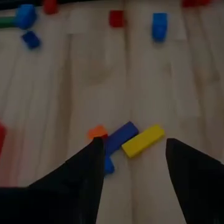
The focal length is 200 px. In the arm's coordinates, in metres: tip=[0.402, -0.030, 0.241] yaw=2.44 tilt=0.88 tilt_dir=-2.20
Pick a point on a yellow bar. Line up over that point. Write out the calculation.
Yellow bar: pixel (143, 141)
Spot straight below the gripper: (141, 201)
Offset right in the image ≈ 0.008 m
Offset up in the image ≈ 0.092 m
Image right, in the arm's axes = (cos(yaw), sin(yaw)) = (cos(2.44), sin(2.44)) = (-0.764, 0.645)
Image up, in the arm's axes = (-sin(yaw), cos(yaw)) = (-0.645, -0.764)
Move = offset right × image right + offset up × image up = 0.008 × (-0.764, 0.645) + 0.092 × (-0.645, -0.764) = (-0.065, -0.065) m
New position = tip + move = (0.402, -0.030) + (-0.065, -0.065) = (0.337, -0.095) m
Length of the move = √((-0.065)² + (-0.065)²) = 0.092 m
Lined up before moving (within 0.02 m)? 0.092 ≥ 0.02, so no
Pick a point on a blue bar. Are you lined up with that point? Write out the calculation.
Blue bar: pixel (122, 136)
Spot straight below the gripper: (141, 201)
Offset right in the image ≈ -0.028 m
Offset up in the image ≈ 0.102 m
Image right, in the arm's axes = (cos(yaw), sin(yaw)) = (cos(2.44), sin(2.44)) = (-0.764, 0.645)
Image up, in the arm's axes = (-sin(yaw), cos(yaw)) = (-0.645, -0.764)
Move = offset right × image right + offset up × image up = -0.028 × (-0.764, 0.645) + 0.102 × (-0.645, -0.764) = (-0.044, -0.096) m
New position = tip + move = (0.402, -0.030) + (-0.044, -0.096) = (0.358, -0.126) m
Length of the move = √((-0.044)² + (-0.096)²) = 0.106 m
Lined up (within 0.02 m)? 0.106 ≥ 0.02, so no
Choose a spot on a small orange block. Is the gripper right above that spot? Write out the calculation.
Small orange block: pixel (97, 132)
Spot straight below the gripper: (141, 201)
Offset right in the image ≈ -0.068 m
Offset up in the image ≈ 0.105 m
Image right, in the arm's axes = (cos(yaw), sin(yaw)) = (cos(2.44), sin(2.44)) = (-0.764, 0.645)
Image up, in the arm's axes = (-sin(yaw), cos(yaw)) = (-0.645, -0.764)
Move = offset right × image right + offset up × image up = -0.068 × (-0.764, 0.645) + 0.105 × (-0.645, -0.764) = (-0.016, -0.124) m
New position = tip + move = (0.402, -0.030) + (-0.016, -0.124) = (0.386, -0.154) m
Length of the move = √((-0.016)² + (-0.124)²) = 0.125 m
Lined up (within 0.02 m)? 0.125 ≥ 0.02, so no
